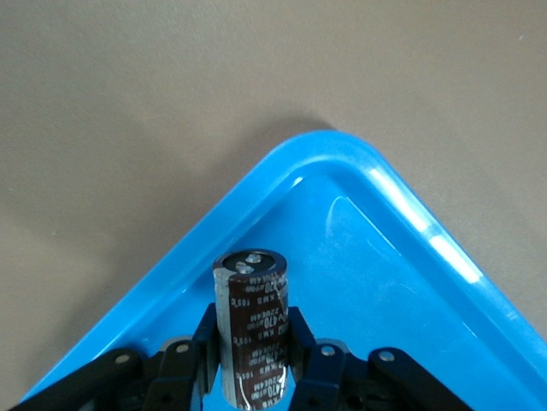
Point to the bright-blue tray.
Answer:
(376, 258)

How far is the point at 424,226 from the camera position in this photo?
15.1cm

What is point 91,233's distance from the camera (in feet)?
0.625

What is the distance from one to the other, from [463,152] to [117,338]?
0.209 m

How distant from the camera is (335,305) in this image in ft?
0.651

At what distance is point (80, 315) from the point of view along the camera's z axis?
0.668ft

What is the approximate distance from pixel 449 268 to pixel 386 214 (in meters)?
0.039

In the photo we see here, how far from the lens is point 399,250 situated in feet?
0.613

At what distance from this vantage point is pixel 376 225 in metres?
0.184

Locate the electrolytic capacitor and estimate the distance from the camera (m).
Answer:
(250, 320), 0.125 m

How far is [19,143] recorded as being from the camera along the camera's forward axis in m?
0.177

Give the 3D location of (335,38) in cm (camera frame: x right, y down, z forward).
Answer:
(3.0, -8.6, 16.5)

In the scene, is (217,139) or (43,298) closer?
(217,139)

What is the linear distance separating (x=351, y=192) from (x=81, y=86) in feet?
0.497

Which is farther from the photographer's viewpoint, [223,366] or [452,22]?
[452,22]

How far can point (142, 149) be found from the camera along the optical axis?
0.586 ft

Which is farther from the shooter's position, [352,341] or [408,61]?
[352,341]

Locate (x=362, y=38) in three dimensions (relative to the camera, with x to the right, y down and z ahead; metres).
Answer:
(0.043, -0.086, 0.165)

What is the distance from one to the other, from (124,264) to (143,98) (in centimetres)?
9.6
